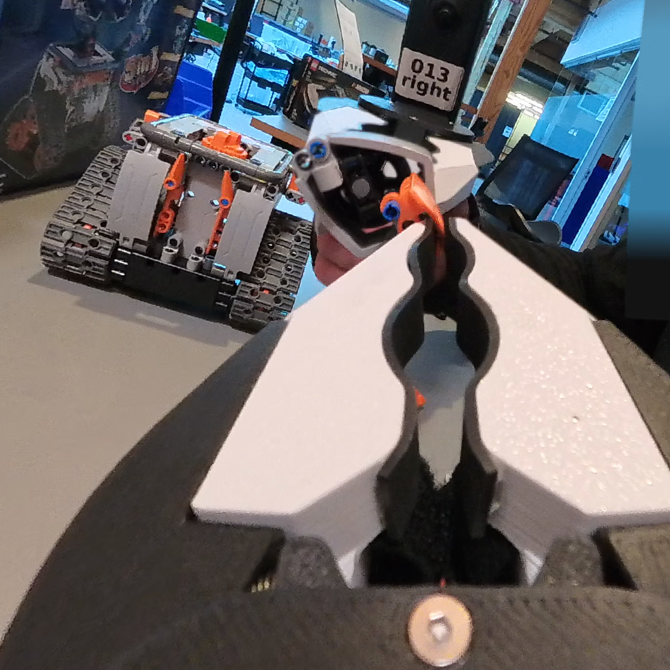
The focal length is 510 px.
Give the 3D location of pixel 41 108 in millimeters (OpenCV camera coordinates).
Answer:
(-212, -176, 425)

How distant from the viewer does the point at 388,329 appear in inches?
3.69

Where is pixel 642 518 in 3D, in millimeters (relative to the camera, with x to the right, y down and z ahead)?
(38, 22, 59)

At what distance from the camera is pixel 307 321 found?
0.10m

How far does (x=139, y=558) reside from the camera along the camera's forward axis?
69 mm

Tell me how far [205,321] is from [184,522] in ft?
1.06

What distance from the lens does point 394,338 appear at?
95 mm

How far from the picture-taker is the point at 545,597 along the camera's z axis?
0.169 ft

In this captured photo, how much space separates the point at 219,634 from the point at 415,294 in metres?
0.06

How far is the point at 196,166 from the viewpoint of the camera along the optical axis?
34.7cm

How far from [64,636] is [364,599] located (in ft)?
0.10

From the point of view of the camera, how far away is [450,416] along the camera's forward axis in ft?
1.25

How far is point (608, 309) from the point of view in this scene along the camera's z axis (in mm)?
444

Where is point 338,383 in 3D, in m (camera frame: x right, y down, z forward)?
(0.002, 0.007, 0.085)

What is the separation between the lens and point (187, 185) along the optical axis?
0.35 m
